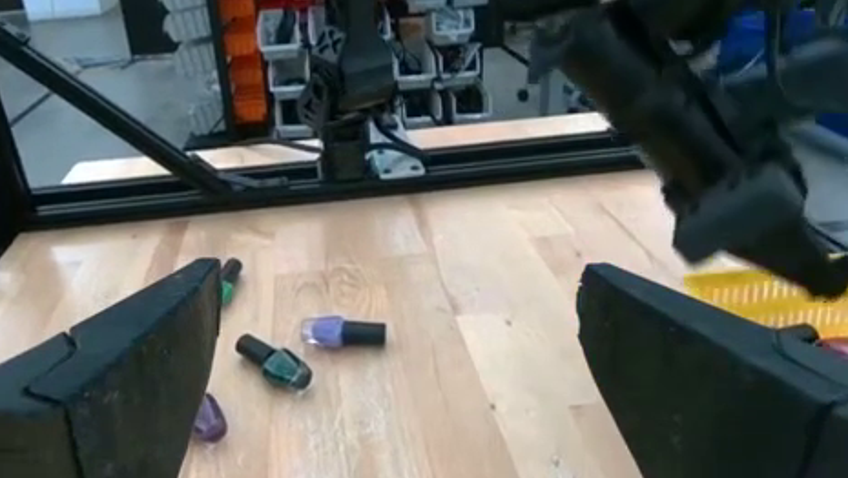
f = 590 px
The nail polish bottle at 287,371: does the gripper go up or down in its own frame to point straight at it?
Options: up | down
down
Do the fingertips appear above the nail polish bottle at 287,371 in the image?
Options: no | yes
yes
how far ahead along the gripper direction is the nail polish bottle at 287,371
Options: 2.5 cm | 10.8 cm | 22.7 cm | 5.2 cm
22.7 cm
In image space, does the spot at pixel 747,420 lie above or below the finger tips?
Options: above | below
below
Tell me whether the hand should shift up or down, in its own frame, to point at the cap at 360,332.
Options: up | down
down
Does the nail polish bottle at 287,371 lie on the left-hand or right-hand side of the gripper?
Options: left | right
left
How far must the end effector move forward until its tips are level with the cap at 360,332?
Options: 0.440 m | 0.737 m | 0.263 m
0.263 m
